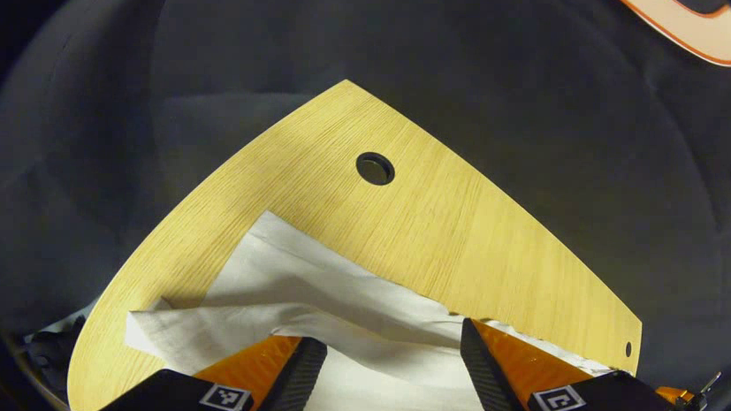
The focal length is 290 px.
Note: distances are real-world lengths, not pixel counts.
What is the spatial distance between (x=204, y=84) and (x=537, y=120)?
49.2cm

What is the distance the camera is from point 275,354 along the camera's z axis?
104mm

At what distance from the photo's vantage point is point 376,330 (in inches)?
10.43

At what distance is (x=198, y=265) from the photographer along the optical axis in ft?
0.766

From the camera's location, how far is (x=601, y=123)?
0.258 m

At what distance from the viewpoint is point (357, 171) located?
1.205 feet

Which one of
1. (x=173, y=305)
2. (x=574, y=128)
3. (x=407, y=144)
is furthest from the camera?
(x=407, y=144)

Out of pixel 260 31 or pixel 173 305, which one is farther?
pixel 260 31

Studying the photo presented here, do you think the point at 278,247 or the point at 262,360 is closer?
the point at 262,360

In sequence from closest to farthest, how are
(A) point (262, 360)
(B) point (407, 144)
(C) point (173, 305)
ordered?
(A) point (262, 360), (C) point (173, 305), (B) point (407, 144)

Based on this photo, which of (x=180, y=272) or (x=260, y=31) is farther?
(x=260, y=31)

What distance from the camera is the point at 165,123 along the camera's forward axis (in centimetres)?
36.5

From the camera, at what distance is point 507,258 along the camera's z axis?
0.396m

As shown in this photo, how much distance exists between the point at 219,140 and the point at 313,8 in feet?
0.948

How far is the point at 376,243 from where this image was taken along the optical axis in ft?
1.059

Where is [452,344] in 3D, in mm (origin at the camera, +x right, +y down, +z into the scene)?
(95, 180, 275)

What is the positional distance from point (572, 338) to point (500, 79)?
0.526m

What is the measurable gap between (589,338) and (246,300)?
0.633 metres

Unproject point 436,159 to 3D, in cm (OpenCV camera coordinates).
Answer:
(11.4, -8.6, 44.3)

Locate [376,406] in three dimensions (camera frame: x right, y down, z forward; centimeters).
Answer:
(0.4, 22.8, 21.7)

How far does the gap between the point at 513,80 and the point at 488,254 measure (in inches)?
11.12

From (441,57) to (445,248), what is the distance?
0.979ft

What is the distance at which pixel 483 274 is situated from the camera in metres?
0.361
